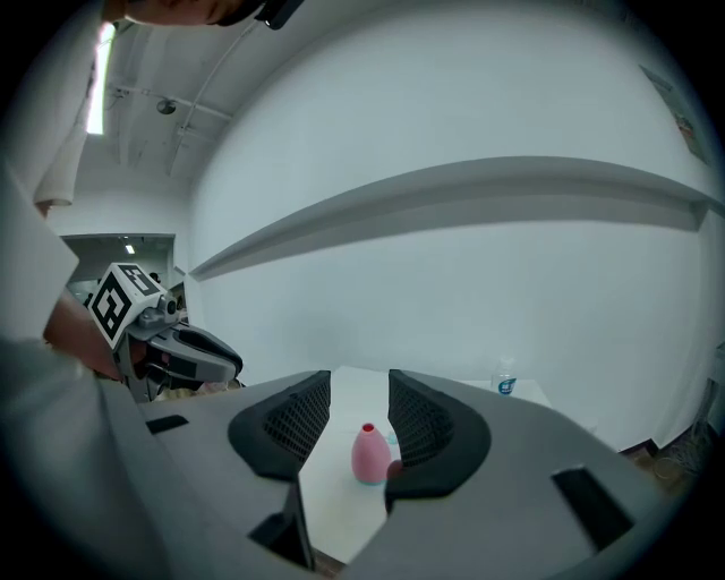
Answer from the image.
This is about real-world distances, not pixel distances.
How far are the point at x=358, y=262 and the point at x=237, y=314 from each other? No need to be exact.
Somewhere around 142 cm.
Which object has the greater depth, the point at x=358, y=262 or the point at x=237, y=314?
The point at x=237, y=314, it's more distant.
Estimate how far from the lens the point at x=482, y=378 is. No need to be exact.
About 54 cm from the camera.
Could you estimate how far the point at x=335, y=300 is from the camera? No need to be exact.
It's about 84 cm away.
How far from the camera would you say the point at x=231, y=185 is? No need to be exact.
Approximately 104 cm.
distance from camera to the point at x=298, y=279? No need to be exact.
About 96 cm.
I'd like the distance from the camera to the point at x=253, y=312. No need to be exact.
Around 127 cm.
